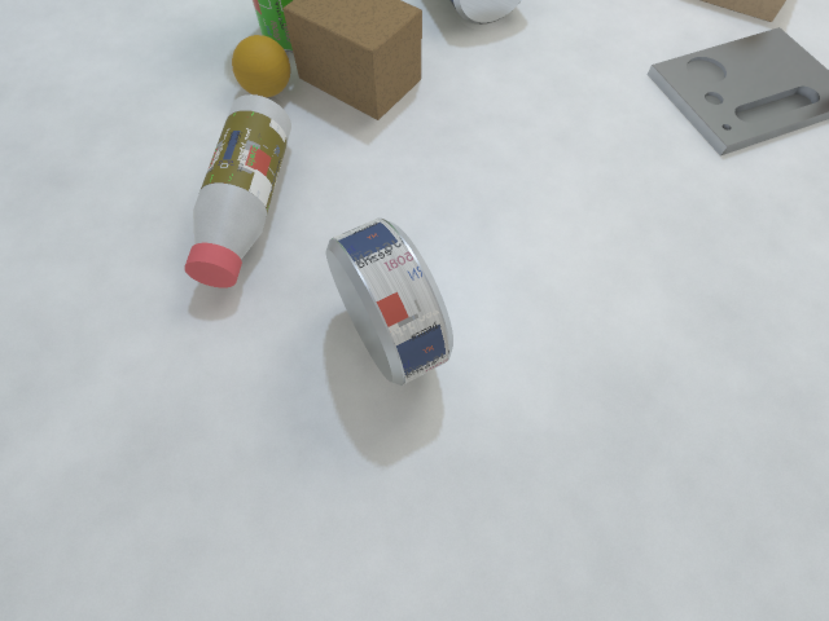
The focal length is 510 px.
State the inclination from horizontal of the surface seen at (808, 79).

0°

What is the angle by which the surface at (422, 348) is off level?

66°

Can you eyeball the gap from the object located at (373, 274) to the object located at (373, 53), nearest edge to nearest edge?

5 inches

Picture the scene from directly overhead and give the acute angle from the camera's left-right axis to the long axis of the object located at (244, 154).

84°

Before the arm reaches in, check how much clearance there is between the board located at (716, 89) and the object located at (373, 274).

10 inches

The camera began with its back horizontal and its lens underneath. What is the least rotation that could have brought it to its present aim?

27°

